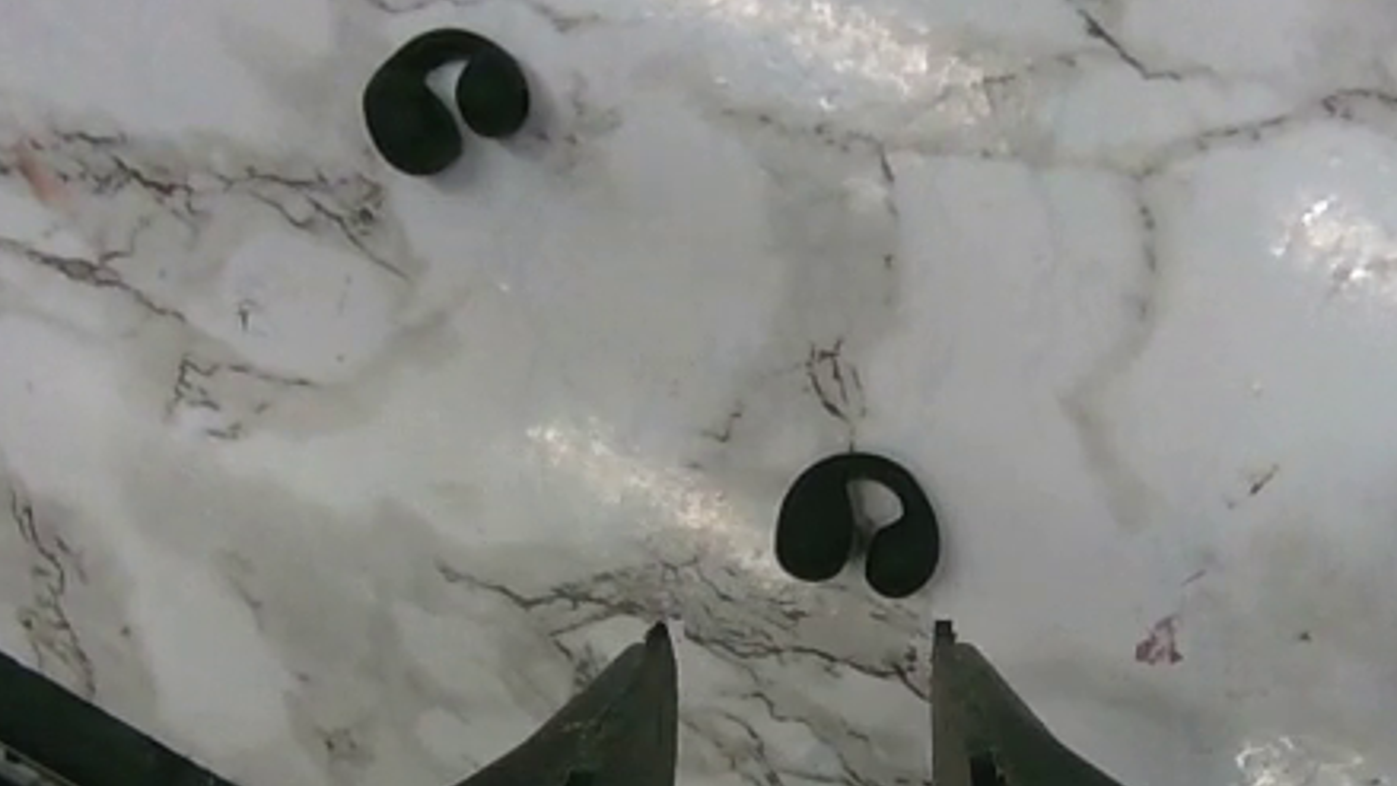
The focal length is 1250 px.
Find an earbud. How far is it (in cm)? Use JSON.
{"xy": [408, 122], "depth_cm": 20.1}
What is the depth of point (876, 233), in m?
0.203
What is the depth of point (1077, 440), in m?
0.202
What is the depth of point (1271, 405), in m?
0.196
